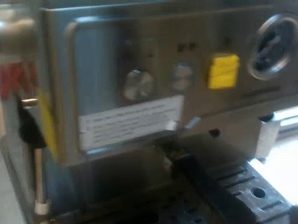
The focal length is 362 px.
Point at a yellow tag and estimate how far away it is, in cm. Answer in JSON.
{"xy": [223, 70], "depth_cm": 22.9}
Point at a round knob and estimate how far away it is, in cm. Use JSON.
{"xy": [138, 85], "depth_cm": 20.5}
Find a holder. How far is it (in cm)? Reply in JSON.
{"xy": [210, 195], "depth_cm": 24.8}
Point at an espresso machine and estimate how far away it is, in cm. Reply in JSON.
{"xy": [111, 54], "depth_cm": 18.6}
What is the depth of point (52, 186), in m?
0.366
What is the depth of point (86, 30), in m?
0.174
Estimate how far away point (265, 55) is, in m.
0.246
